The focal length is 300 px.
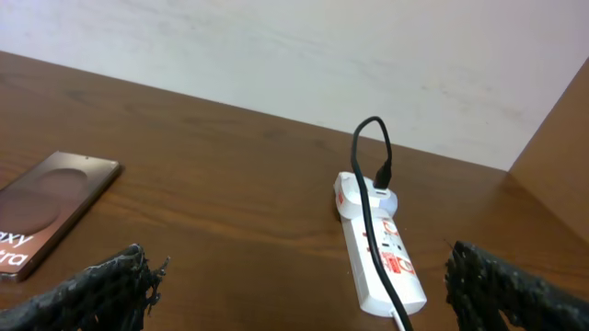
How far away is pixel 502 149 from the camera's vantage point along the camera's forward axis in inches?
25.91

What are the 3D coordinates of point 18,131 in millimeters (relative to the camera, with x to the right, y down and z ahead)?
(-355, -42, 385)

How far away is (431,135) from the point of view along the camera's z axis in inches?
25.29

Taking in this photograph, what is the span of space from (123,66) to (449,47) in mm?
618

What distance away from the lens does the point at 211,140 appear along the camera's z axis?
47.4 cm

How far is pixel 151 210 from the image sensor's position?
320mm

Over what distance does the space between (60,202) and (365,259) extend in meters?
0.304

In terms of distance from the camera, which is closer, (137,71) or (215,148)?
(215,148)

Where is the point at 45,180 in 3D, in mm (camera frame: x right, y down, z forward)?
(-254, 17, 305)

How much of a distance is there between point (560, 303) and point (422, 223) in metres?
0.376

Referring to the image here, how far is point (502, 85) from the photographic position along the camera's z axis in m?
0.587

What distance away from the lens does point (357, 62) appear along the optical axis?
56.5 cm

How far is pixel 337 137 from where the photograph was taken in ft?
1.933

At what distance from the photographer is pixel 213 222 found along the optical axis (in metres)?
0.325

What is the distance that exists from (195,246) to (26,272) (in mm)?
127

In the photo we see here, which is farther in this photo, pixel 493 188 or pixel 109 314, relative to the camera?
pixel 493 188
